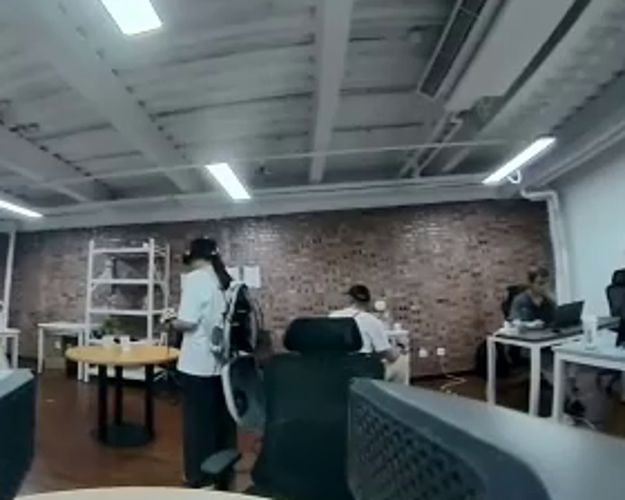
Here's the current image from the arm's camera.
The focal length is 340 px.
Judging from the image, how far is the spot at pixel (485, 351) from the spot at pixel (447, 271)?
Options: 2.36 metres | 1.12 metres | 0.53 metres | 0.25 metres
1.12 metres
How far away from the viewer does the spot at pixel (389, 300) sit?
Options: 4.52 metres | 2.90 metres | 10.98 metres | 7.04 metres
4.52 metres
What's the front-to-back distance from the spot at pixel (344, 492) to the spot at pixel (99, 465), relative to the camera?
Options: 0.92 metres | 0.48 metres | 1.75 metres | 0.25 metres
0.48 metres
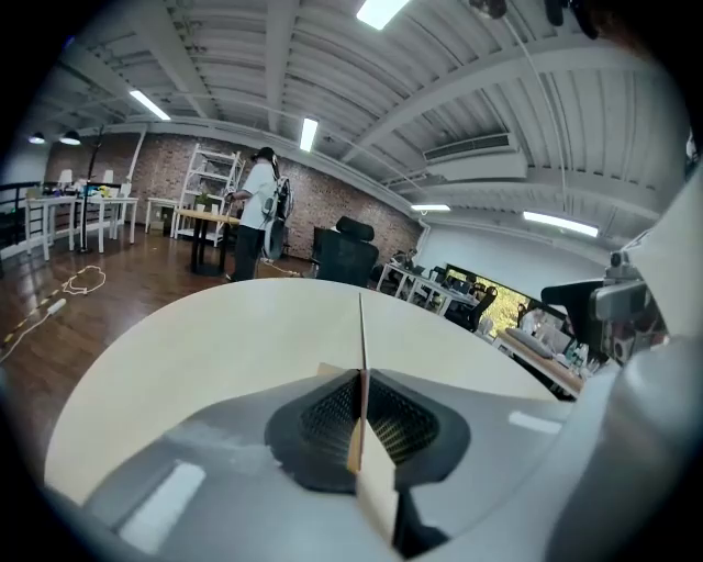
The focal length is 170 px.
Judging from the image, how far is the spot at pixel (446, 317) from the spot at pixel (221, 164)?
Options: 1.02 metres | 3.03 metres | 1.76 metres | 5.23 metres
5.23 metres
How far away from the viewer does the spot at pixel (221, 164) sit?
Options: 24.25 metres | 11.26 metres | 5.23 metres | 2.43 metres
2.43 metres
